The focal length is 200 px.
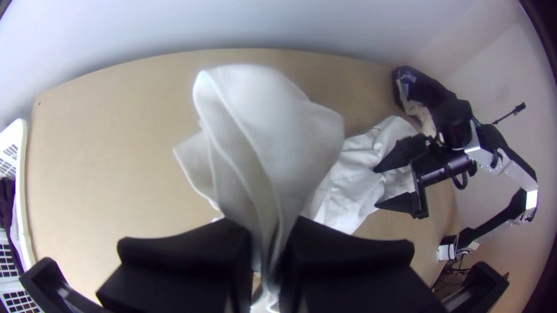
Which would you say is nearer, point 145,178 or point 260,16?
point 145,178

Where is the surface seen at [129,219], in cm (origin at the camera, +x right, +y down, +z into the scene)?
(-18.0, 7.8, 21.3)

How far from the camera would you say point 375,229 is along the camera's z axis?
0.335 meters

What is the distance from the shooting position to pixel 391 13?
1.443 feet

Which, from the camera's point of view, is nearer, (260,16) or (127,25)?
(127,25)

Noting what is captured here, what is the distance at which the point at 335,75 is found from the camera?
17.44 inches

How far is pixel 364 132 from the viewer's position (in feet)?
1.343

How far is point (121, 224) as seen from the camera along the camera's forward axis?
207 millimetres

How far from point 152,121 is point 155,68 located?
0.370 ft

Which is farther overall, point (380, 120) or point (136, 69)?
point (380, 120)

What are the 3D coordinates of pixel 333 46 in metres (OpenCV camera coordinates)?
(0.241, -0.398, 0.584)

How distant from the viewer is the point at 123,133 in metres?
0.245

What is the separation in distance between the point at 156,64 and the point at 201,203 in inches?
10.34

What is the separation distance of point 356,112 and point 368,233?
0.271 metres

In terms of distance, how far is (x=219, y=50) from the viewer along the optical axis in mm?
353

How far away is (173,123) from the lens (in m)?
0.277

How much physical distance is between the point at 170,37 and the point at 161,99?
9.02 inches
